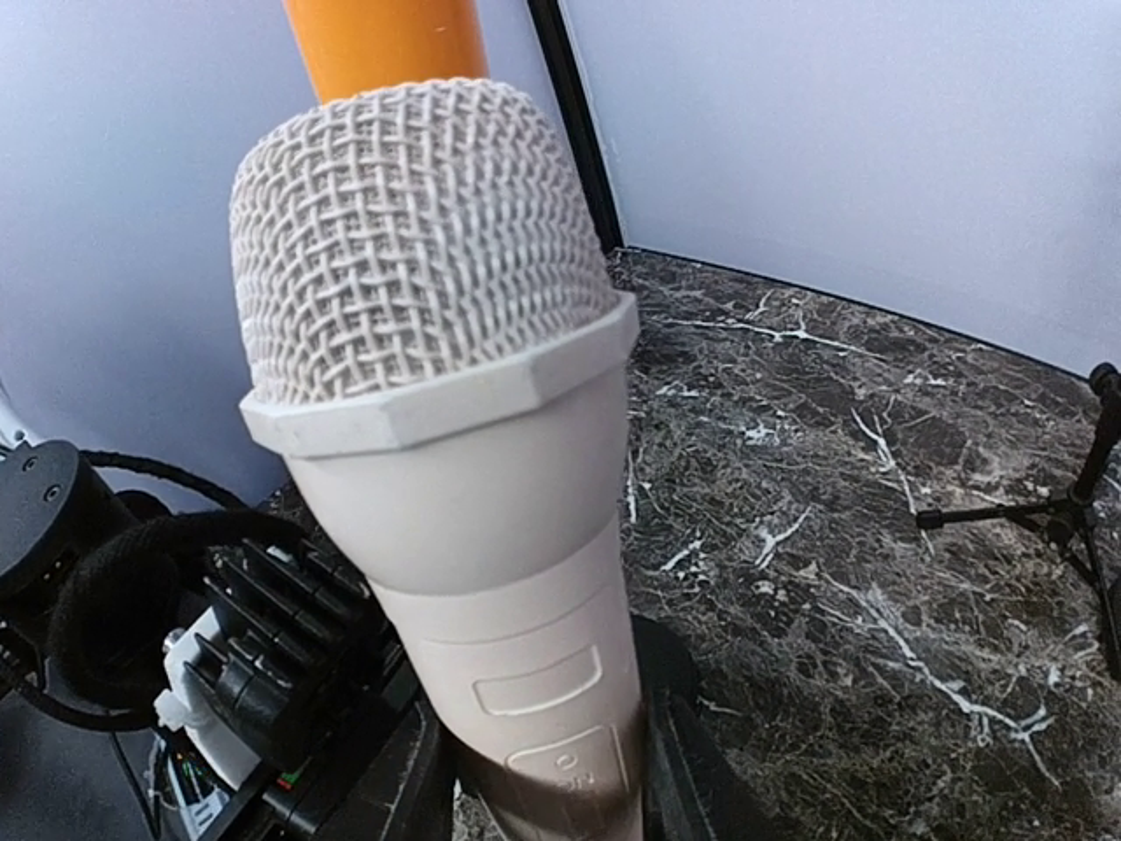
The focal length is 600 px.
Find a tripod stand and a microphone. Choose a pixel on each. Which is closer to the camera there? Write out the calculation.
Tripod stand: at (1064, 517), depth ≈ 33.7 cm
Microphone: at (438, 328), depth ≈ 5.7 cm
Compare the depths: 5.7 < 33.7
Closer to the camera: microphone
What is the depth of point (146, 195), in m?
0.49
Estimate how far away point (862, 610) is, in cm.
36.1
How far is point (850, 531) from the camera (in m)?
0.41
